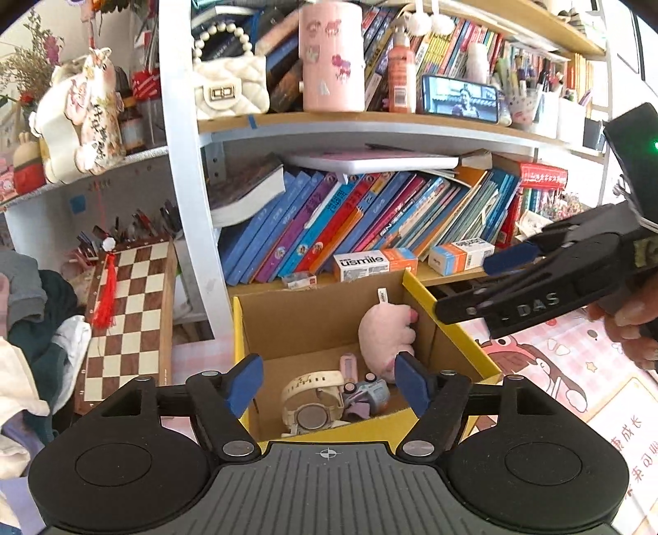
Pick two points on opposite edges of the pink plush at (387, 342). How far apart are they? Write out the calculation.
Real size ≈ 6.9 cm
Edge pixels: (359, 339), (411, 345)
Apparent size = √((411 - 359)² + (345 - 339)²) = 52 px
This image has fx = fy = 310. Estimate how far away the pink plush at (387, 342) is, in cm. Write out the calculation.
Depth = focal length · real size / apparent size = 310 · 6.9 / 52 = 41.1 cm
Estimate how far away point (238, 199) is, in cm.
43.1
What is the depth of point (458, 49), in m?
0.403
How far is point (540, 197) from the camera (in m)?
0.624
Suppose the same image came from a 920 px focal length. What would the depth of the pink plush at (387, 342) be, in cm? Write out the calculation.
Depth = focal length · real size / apparent size = 920 · 6.9 / 52 = 122.1 cm
